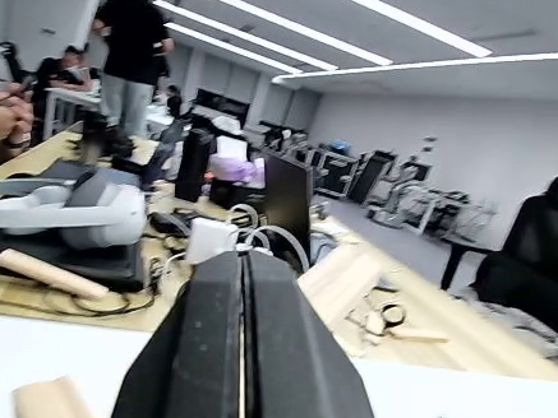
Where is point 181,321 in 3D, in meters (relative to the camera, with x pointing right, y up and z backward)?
(-0.017, -0.020, -0.065)

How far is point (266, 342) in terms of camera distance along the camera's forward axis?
0.204ft

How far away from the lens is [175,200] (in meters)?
1.150

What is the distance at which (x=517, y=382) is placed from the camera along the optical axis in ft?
2.105

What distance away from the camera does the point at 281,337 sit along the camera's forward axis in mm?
63

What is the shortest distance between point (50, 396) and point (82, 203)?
0.462 m

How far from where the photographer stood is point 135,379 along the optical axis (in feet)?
0.193

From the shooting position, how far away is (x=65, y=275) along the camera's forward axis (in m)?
0.470

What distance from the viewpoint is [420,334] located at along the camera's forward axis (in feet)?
2.335

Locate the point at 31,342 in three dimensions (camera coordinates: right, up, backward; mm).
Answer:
(-256, -137, -369)

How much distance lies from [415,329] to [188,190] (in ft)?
2.464

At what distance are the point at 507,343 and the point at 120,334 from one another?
77.7cm

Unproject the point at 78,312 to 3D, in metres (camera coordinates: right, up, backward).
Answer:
(-0.248, -0.128, -0.449)

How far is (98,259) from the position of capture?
54.7cm

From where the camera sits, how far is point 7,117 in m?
0.816

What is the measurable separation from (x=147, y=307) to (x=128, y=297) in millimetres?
32
